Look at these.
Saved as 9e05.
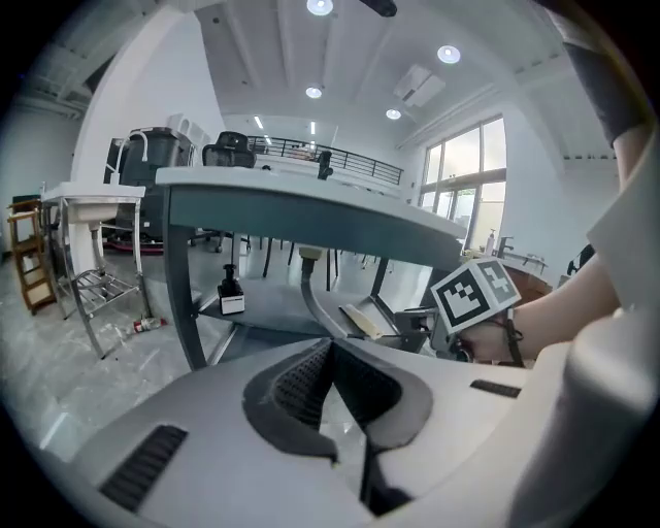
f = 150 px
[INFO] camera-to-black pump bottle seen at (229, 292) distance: 38.8 centimeters
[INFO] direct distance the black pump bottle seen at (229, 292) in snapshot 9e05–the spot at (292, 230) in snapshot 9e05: 28.3 centimeters
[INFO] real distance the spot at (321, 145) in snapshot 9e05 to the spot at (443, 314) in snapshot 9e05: 715.5 centimeters
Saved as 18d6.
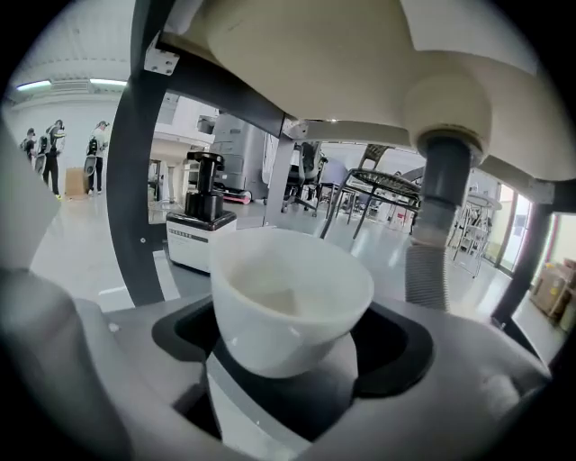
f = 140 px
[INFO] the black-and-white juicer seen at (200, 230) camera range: 12.8 centimeters
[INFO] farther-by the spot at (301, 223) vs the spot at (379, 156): 65.5 centimeters
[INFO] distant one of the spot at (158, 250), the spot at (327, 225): the spot at (327, 225)
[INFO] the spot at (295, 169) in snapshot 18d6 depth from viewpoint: 127.4 centimeters
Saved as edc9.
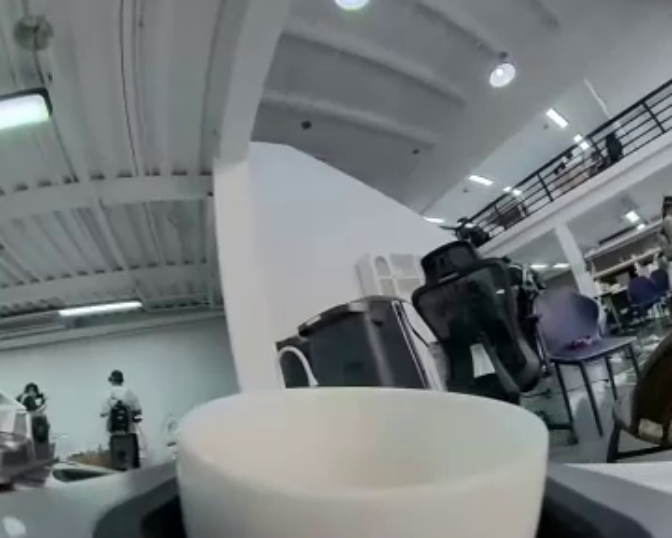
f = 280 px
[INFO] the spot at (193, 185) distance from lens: 235.3 centimeters
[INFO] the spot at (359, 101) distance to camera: 583.4 centimeters
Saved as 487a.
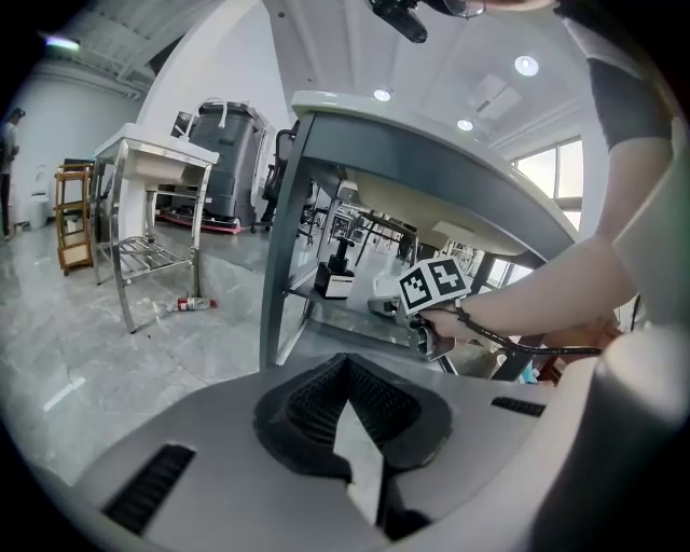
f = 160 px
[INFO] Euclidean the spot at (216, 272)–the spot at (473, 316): 98.4 centimeters
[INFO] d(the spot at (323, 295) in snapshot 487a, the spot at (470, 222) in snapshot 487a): 33.4 centimeters
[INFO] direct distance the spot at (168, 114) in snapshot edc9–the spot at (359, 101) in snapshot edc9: 500.7 centimeters
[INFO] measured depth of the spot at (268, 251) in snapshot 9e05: 96.5 centimeters
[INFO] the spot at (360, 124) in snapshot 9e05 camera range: 503.3 centimeters
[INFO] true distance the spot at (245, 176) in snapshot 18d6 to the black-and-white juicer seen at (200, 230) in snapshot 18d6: 124.0 centimeters
